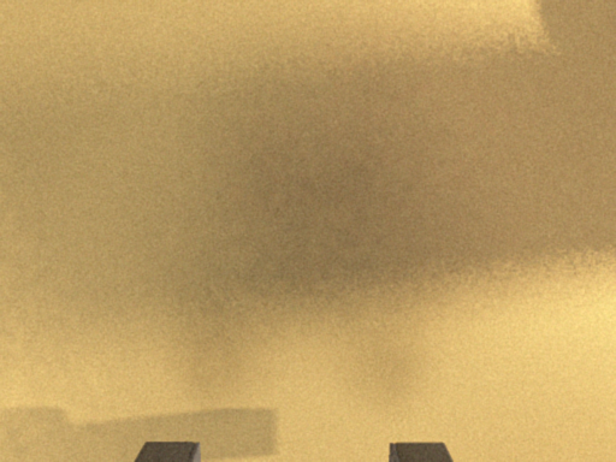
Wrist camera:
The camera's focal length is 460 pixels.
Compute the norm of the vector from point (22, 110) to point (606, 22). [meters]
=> About 0.11 meters.
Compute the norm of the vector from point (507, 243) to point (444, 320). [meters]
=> About 0.02 meters.
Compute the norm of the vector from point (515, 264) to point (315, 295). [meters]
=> About 0.04 meters.
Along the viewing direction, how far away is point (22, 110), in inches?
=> Roughly 3 inches.
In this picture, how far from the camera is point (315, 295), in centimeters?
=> Roughly 10 centimeters.
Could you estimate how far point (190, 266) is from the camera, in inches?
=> The camera is 4 inches from point (190, 266).
